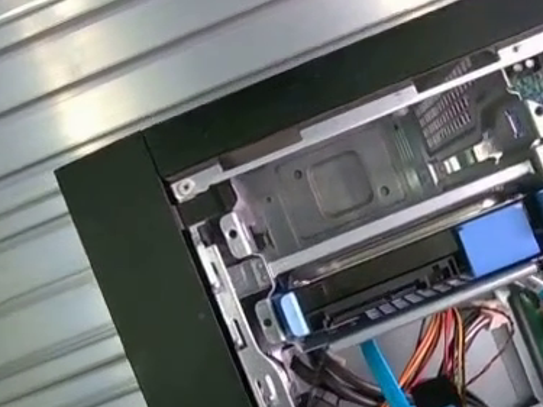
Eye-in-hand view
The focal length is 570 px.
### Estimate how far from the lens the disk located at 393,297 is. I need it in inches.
I'd say 8.8 inches.

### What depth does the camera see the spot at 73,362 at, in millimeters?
The depth is 388 millimeters.

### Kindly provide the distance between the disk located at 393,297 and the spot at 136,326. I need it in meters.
Roughly 0.098 meters.

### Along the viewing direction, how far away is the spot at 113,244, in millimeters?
Estimated at 209 millimeters.

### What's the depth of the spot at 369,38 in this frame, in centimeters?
I'd estimate 20.7 centimeters.

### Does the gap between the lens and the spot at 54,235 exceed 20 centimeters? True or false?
True.

